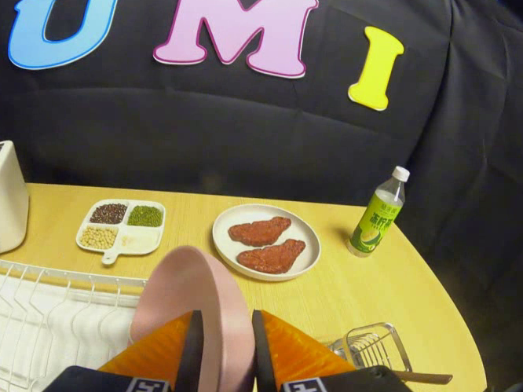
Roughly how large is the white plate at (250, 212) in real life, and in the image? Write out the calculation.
Actual span ~ 18.8 cm
Edges: (214, 242), (319, 242)
Apparent span = 319 - 214 = 105 px
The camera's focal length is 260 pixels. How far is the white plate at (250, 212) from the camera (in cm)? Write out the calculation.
Depth = focal length * actual span / apparent span = 260 * 18.8 / 105 = 46.6 cm
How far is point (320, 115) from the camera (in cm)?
56.3
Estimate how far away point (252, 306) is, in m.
0.34
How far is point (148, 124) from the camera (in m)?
0.49
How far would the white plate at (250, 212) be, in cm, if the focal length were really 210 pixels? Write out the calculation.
Depth = focal length * actual span / apparent span = 210 * 18.8 / 105 = 37.6 cm
